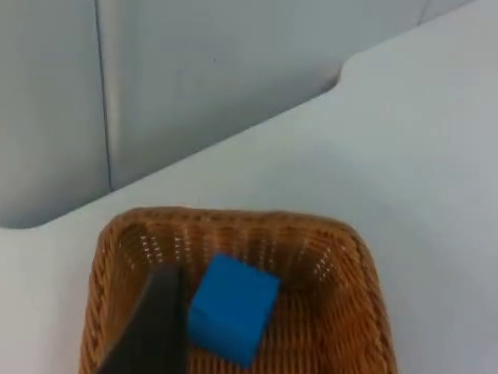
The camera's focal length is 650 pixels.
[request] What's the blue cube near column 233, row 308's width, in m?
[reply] 0.050
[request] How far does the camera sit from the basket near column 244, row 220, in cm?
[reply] 48.0
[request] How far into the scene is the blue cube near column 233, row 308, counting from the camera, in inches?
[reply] 17.0
